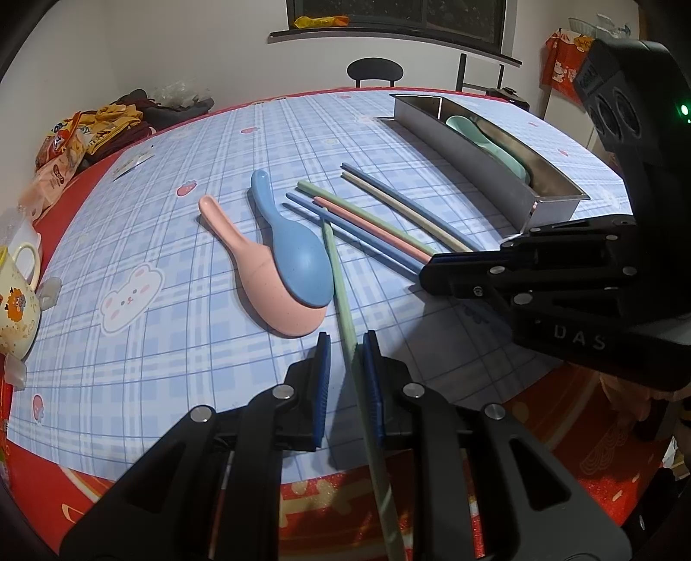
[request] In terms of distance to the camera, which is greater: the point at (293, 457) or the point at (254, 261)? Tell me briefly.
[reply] The point at (254, 261) lies farther out.
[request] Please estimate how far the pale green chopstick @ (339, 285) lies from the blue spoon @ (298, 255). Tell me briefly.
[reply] Best guess: 3 cm.
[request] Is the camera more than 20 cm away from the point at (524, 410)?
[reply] nope
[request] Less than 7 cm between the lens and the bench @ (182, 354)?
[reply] nope
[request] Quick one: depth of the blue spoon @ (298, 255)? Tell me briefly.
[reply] 14 cm from the camera.
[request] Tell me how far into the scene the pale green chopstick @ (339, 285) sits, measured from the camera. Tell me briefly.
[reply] Depth: 15 cm.
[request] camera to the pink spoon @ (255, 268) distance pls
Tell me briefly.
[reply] 14 cm.
